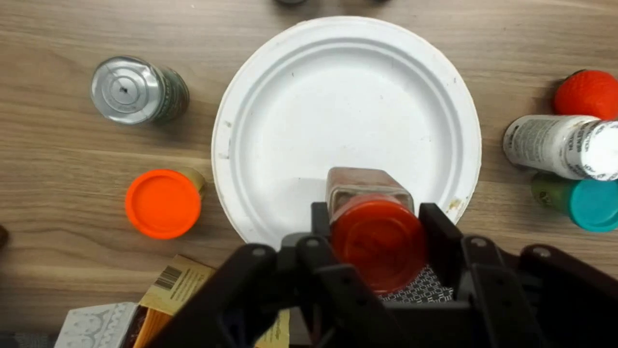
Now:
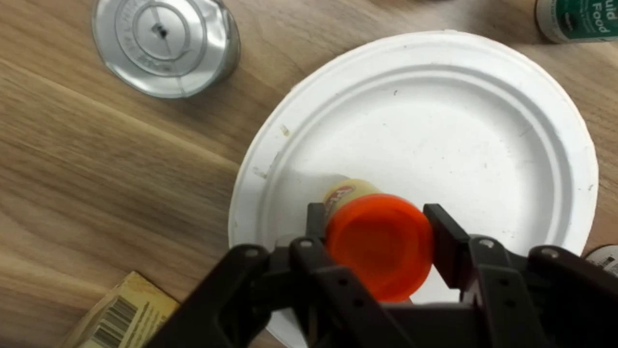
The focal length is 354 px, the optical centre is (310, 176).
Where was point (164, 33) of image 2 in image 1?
[125, 90]
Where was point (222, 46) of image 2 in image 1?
[156, 85]
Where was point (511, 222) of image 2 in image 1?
[424, 130]
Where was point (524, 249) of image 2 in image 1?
[441, 147]
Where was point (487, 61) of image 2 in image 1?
[335, 30]
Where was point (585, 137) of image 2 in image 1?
[432, 48]
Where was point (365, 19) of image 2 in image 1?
[254, 38]
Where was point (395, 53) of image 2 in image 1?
[273, 50]
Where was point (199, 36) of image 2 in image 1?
[142, 85]
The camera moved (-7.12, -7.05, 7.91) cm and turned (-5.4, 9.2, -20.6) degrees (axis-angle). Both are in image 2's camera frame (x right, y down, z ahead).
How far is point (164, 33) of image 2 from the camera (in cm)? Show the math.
Match in image 1: (125, 90)
Lens distortion: small
Corrected for the turn = (125, 90) rotated by (5.4, -9.2, 20.6) degrees = (94, -36)
Shift in x = 94 - 164 = -70 px
Pixels from centre = 94 - 310 = -216 px
Depth = (focal length * move right - pixels from centre * move ahead) / shift = (354 * (-7.12) - (-216) * 7.91) / (-70) = (-2520.48 - (-1708.56)) / (-70) = -811.92 / (-70) = 11.6 cm
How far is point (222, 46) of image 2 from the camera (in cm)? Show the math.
Match in image 1: (156, 85)
Lens distortion: small
Corrected for the turn = (156, 85) rotated by (5.4, -9.2, 20.6) degrees = (132, -26)
Shift in x = 132 - 222 = -90 px
Pixels from centre = 132 - 310 = -178 px
Depth = (focal length * move right - pixels from centre * move ahead) / shift = (354 * (-7.12) - (-178) * 7.91) / (-90) = (-2520.48 - (-1407.98)) / (-90) = -1112.5 / (-90) = 12.4 cm
